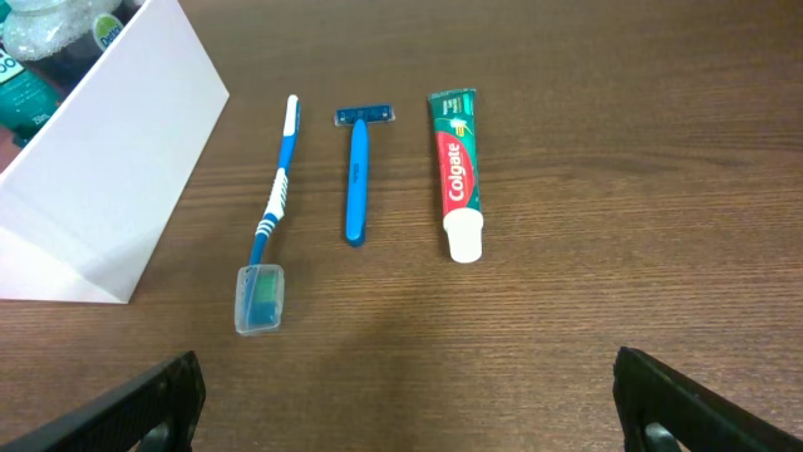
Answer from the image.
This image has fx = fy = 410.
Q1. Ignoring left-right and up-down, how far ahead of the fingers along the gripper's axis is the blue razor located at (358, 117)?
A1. 0.233 m

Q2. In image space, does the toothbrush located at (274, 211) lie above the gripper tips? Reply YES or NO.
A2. YES

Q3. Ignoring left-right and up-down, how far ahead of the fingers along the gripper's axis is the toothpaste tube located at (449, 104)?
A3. 0.220 m

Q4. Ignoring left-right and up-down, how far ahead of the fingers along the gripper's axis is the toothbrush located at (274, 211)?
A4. 0.157 m

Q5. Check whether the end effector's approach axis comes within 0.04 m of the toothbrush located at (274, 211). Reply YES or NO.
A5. NO

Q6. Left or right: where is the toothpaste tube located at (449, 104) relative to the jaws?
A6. Right

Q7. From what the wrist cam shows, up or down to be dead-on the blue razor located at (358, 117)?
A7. Up

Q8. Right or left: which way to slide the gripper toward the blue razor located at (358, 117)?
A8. Left

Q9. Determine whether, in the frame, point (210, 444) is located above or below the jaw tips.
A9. Below

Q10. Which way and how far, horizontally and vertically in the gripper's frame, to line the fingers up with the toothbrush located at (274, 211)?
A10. 0.077 m to the left, 0.025 m down

